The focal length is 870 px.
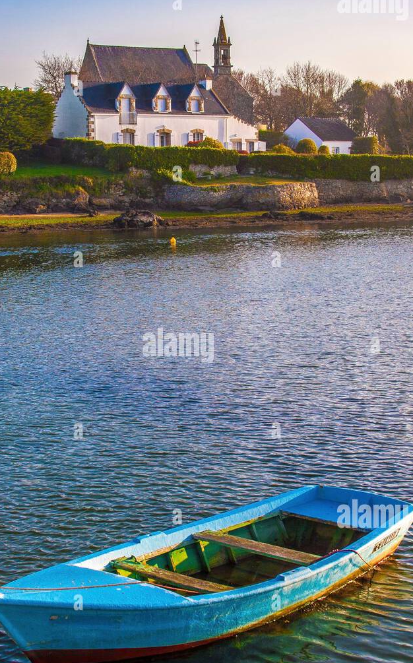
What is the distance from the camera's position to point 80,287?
50.6 m

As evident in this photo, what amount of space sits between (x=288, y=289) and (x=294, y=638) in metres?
37.0

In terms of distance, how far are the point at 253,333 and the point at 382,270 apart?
2279 cm

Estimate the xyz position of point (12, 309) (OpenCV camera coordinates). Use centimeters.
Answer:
(-981, -114, 4382)

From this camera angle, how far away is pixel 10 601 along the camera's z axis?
11472 millimetres

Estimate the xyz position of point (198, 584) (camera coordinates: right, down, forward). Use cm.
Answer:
(-13, 392, 1328)

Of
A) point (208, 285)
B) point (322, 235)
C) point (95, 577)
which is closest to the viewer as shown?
point (95, 577)

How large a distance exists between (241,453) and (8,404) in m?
8.33

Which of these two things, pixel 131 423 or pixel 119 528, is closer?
pixel 119 528

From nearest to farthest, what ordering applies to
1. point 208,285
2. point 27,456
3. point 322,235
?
point 27,456 < point 208,285 < point 322,235

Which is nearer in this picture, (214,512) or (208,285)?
(214,512)

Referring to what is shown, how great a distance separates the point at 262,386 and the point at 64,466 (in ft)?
29.5

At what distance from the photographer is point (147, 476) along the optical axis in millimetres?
20036

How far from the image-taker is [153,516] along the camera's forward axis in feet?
58.1

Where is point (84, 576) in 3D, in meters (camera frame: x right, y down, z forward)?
(-1.80, 3.60, 12.54)

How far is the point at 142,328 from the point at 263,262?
958 inches

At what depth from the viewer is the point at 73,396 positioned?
1055 inches

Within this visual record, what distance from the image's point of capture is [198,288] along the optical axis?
49612 mm

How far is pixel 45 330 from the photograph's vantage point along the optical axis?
125 ft

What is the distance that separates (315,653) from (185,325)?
26252 millimetres

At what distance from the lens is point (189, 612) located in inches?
488

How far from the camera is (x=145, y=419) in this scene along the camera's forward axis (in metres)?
24.5

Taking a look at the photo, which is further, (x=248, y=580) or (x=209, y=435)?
(x=209, y=435)
